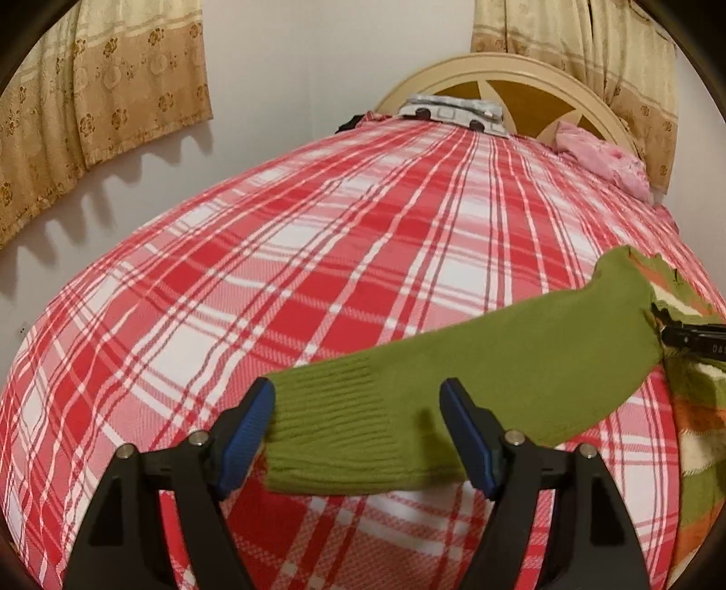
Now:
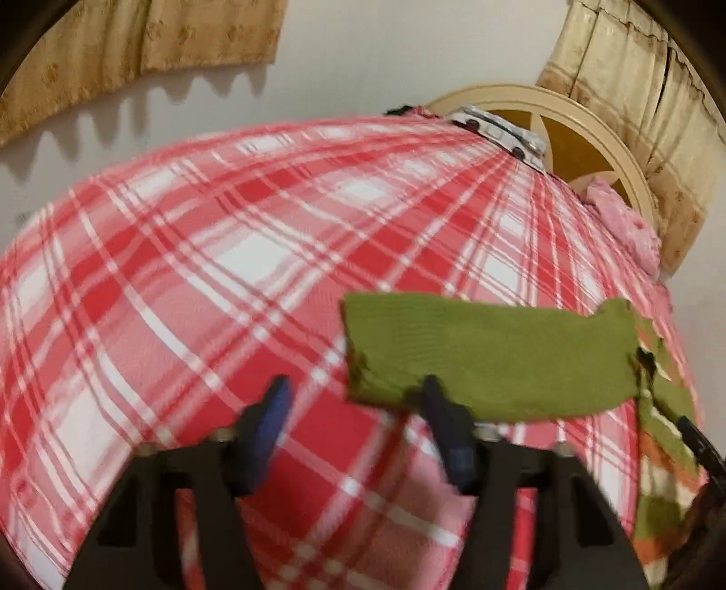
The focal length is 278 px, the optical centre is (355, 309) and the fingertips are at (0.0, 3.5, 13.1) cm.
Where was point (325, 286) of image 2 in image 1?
[247, 367]
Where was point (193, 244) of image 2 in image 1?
[134, 354]
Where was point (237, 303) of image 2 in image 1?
[171, 405]
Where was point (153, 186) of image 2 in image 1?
[101, 298]
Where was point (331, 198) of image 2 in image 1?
[255, 258]
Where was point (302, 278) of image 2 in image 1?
[225, 365]
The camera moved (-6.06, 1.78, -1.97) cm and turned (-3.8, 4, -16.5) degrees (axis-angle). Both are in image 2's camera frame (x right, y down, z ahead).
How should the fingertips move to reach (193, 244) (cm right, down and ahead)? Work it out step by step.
In image 1: (134, 354)
Lens distortion: too large to triangulate
Depth by eye ≈ 15.7 cm
Right of the camera ≈ -10.6 cm
Down from the camera ≈ -4.2 cm
Offset = (right, down, depth) - fingertips = (-10.6, -4.2, 15.7) - (0.0, 3.5, 13.1) = (-10.6, -7.7, 2.6) cm
Between the fingers? no
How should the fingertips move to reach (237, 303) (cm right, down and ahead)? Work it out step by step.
In image 1: (171, 405)
Lens distortion: too large to triangulate
Depth by eye ≈ 14.1 cm
Right of the camera ≈ -6.4 cm
Down from the camera ≈ -0.3 cm
Offset = (right, down, depth) - fingertips = (-6.4, -0.3, 14.1) - (0.0, 3.5, 13.1) = (-6.4, -3.8, 1.0) cm
Between the fingers? no
